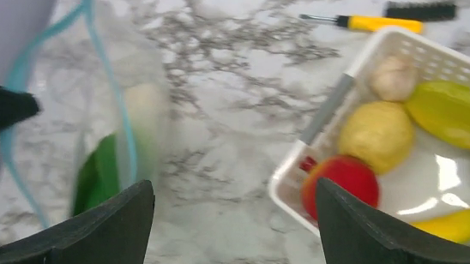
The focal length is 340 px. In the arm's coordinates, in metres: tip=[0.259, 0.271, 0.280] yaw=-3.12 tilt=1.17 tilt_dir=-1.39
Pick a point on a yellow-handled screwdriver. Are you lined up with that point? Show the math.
Yellow-handled screwdriver: at (373, 21)
Where the gripper would land if lowered straight down: (322, 216)
Offset right in the picture ≈ 0.079 m
Offset up in the picture ≈ 0.226 m
Picture right, in the arm's axes = (cos(yaw), sin(yaw)) = (cos(-3.12), sin(-3.12)) = (-1.000, -0.022)
Picture up, in the arm's axes = (-sin(yaw), cos(yaw)) = (0.022, -1.000)
Move = offset right × picture right + offset up × picture up = 0.079 × (-1.000, -0.022) + 0.226 × (0.022, -1.000) = (-0.074, -0.228) m
Target = tip + move = (0.259, 0.271) + (-0.074, -0.228) = (0.185, 0.043) m
Distance to move = √((-0.074)² + (-0.228)²) = 0.240 m
Lined up (within 0.02 m)? 0.240 ≥ 0.02, so no
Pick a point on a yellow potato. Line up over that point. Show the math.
Yellow potato: at (380, 135)
Where the gripper would land if lowered straight down: (322, 216)
Offset right in the picture ≈ 0.070 m
Offset up in the picture ≈ 0.071 m
Picture right, in the arm's axes = (cos(yaw), sin(yaw)) = (cos(-3.12), sin(-3.12)) = (-1.000, -0.022)
Picture up, in the arm's axes = (-sin(yaw), cos(yaw)) = (0.022, -1.000)
Move = offset right × picture right + offset up × picture up = 0.070 × (-1.000, -0.022) + 0.071 × (0.022, -1.000) = (-0.068, -0.073) m
Target = tip + move = (0.259, 0.271) + (-0.068, -0.073) = (0.191, 0.198) m
Distance to move = √((-0.068)² + (-0.073)²) = 0.100 m
Lined up already (within 0.02 m)? 0.100 ≥ 0.02, so no
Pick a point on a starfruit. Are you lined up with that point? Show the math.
Starfruit: at (458, 114)
Where the gripper would land if lowered straight down: (322, 216)
Offset right in the picture ≈ 0.143 m
Offset up in the picture ≈ 0.090 m
Picture right, in the arm's axes = (cos(yaw), sin(yaw)) = (cos(-3.12), sin(-3.12)) = (-1.000, -0.022)
Picture up, in the arm's axes = (-sin(yaw), cos(yaw)) = (0.022, -1.000)
Move = offset right × picture right + offset up × picture up = 0.143 × (-1.000, -0.022) + 0.090 × (0.022, -1.000) = (-0.141, -0.093) m
Target = tip + move = (0.259, 0.271) + (-0.141, -0.093) = (0.118, 0.178) m
Distance to move = √((-0.141)² + (-0.093)²) = 0.169 m
Lined up (within 0.02 m)? 0.169 ≥ 0.02, so no
